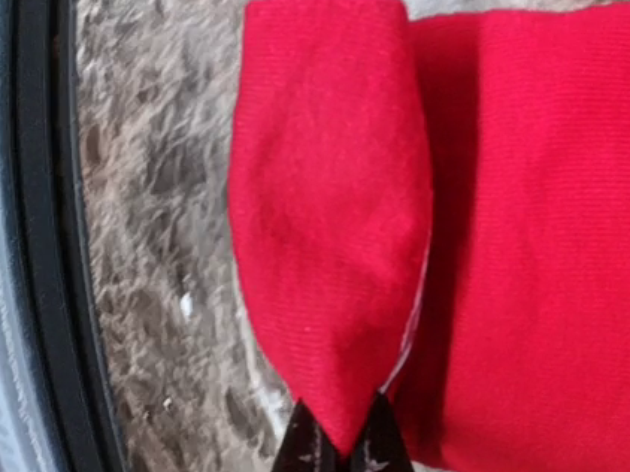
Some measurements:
The gripper needs to line up with the red fabric at (623, 335); what side-to-side move does that take (centimeters)?
Answer: 3.8 centimetres right
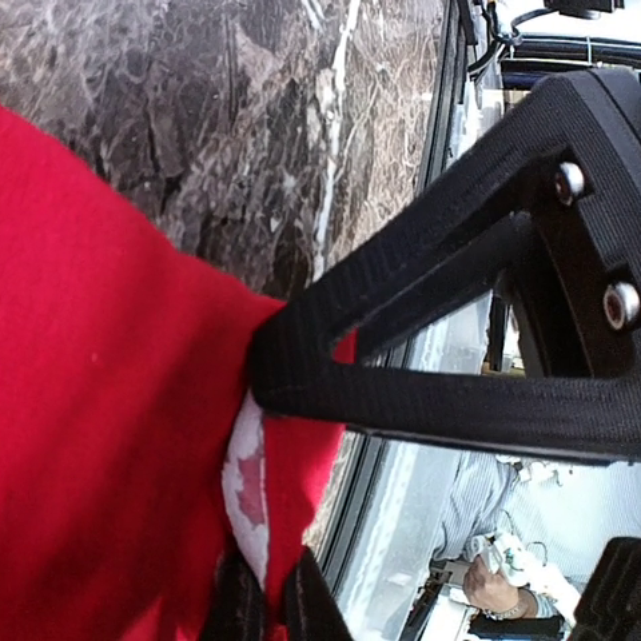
The gripper needs to line up with the red fabric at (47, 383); what side-to-side move does that take (centimeters)?
Answer: 2.8 centimetres left
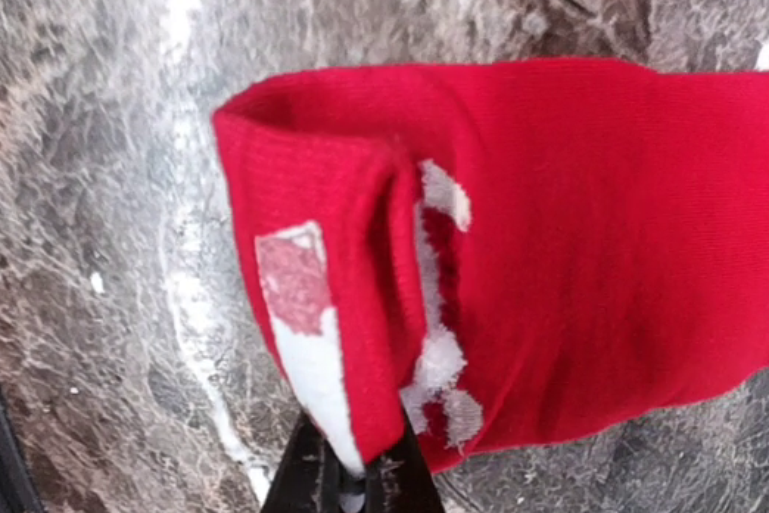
The gripper needs to line up with the red fabric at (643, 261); what side-to-side move does that take (centimeters)?
Answer: 6.0 centimetres right
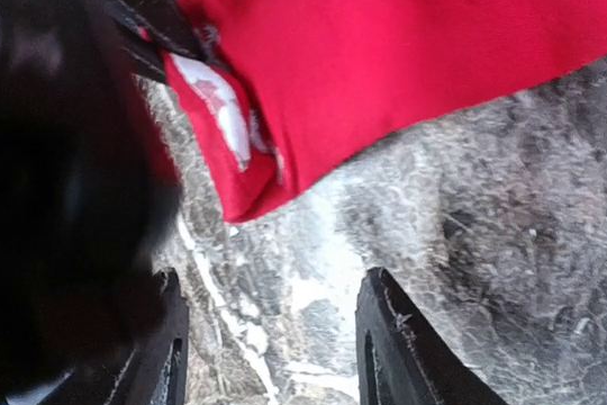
The gripper needs to line up with the red fabric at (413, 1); what side-to-side move does that take (centimeters)?
Answer: 3.6 centimetres right
